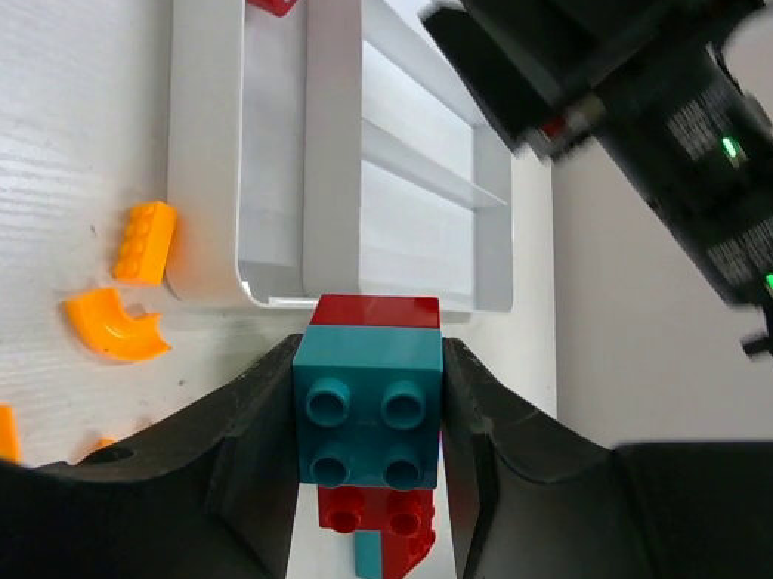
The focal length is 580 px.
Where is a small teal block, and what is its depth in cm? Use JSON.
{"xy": [367, 381], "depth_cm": 12.0}
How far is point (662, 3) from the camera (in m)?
0.215
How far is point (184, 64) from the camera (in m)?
0.241
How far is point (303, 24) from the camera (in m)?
0.325
